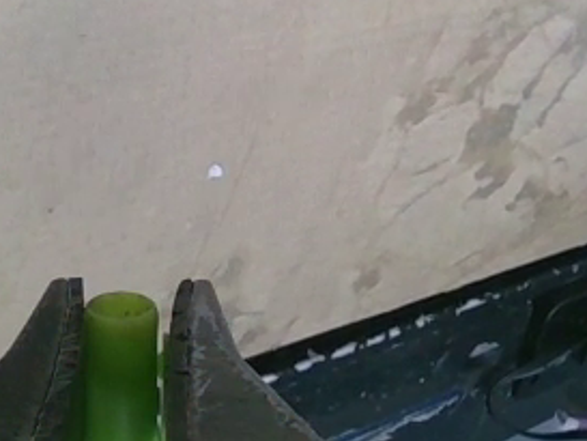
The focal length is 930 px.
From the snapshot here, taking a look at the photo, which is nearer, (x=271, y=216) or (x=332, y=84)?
(x=332, y=84)

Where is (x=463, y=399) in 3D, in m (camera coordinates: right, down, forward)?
(0.082, 0.086, 0.474)

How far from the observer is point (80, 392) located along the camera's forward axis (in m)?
0.095

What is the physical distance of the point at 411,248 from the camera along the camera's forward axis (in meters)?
0.384

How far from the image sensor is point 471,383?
0.474 m

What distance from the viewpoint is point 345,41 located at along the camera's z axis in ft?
0.952

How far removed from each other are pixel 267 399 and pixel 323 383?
31.1 cm

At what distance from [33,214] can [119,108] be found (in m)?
0.040

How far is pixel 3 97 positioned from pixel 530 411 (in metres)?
0.376

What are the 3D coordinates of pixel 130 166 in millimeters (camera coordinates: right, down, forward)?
(-49, -16, 273)

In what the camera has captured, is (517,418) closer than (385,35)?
No

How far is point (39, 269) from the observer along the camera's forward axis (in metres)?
0.278

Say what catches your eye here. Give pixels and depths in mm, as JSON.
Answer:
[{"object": "green pen cap", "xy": [121, 427], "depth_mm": 119}]

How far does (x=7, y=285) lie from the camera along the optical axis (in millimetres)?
274

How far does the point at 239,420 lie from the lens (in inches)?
3.55

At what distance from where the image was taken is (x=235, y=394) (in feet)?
0.319

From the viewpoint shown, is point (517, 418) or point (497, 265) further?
point (517, 418)

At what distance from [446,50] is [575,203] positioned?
146mm
